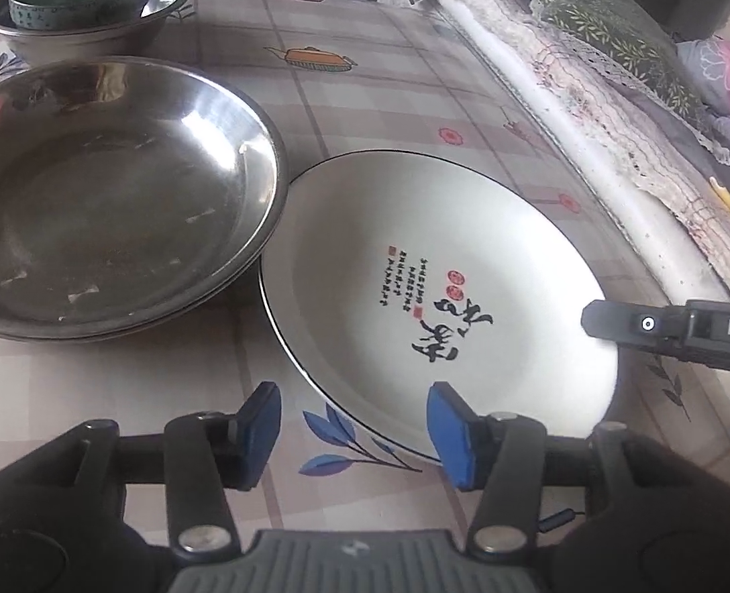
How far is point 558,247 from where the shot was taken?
256 millimetres

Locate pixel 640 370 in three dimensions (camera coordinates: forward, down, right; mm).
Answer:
(279, 48, 173)

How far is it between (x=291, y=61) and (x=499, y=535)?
40.0cm

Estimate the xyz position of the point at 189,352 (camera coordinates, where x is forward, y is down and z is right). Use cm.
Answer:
(20.0, 2.4, -7.3)

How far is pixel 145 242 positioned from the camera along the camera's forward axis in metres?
0.223

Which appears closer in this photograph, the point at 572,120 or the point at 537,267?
the point at 537,267

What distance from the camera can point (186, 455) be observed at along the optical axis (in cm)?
8.2

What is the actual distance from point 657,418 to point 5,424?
33.2 centimetres

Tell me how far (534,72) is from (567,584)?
532mm

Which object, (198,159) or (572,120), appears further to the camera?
(572,120)

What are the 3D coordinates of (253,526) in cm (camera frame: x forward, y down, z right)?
(16.5, 8.4, -4.0)

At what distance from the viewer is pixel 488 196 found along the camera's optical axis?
0.268 metres

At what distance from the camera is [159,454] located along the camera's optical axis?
0.088m

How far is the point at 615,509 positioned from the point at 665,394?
262 mm

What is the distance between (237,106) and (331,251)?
10.4 centimetres

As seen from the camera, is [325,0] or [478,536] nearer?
[478,536]

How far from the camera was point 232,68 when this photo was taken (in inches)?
13.73

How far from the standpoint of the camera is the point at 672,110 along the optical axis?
529 millimetres

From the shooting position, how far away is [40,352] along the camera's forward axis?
0.176m

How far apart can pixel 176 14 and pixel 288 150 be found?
230 millimetres

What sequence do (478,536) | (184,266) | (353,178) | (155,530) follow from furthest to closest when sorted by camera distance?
(353,178) > (184,266) > (155,530) > (478,536)

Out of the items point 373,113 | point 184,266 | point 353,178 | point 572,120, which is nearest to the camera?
point 184,266

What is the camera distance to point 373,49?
442 mm
